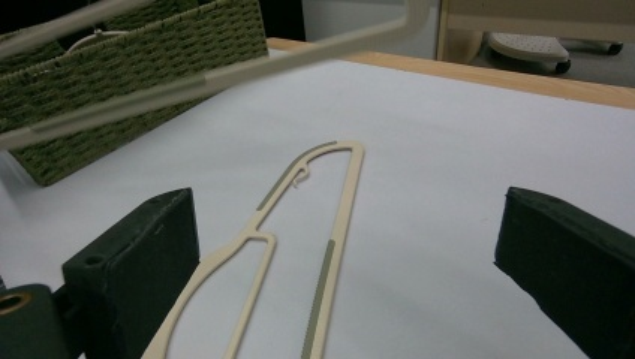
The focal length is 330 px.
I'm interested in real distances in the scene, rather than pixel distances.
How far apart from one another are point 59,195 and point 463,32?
67.02 inches

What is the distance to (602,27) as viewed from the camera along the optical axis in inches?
42.49

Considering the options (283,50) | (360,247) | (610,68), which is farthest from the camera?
(610,68)

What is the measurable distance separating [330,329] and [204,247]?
0.129 metres

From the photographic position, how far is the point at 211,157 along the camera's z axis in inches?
14.75

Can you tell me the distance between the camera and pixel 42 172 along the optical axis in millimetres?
370

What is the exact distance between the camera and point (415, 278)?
225 millimetres

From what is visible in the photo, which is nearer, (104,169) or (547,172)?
(547,172)

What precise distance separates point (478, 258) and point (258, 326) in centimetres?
16.0

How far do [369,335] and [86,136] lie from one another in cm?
39.1

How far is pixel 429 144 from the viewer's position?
33.6 centimetres

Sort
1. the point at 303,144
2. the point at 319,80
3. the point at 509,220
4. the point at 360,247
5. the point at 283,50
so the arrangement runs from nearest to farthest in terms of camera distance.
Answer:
the point at 509,220 < the point at 360,247 < the point at 303,144 < the point at 319,80 < the point at 283,50

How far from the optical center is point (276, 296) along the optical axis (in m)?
0.230

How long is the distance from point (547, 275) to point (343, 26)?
5.864 ft

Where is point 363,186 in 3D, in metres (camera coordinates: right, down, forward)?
(0.043, 0.007, 0.303)

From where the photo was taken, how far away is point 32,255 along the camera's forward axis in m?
0.297

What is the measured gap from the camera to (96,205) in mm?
339

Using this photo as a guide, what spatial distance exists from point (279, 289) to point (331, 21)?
67.55 inches

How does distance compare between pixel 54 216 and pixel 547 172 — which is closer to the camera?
pixel 547 172

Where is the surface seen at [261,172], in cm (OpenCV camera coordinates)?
(-5.8, -0.7, 34.1)

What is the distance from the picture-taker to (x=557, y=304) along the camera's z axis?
0.075 meters

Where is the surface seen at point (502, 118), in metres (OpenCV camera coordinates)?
(0.201, -0.065, 0.351)

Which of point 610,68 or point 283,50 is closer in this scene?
point 283,50
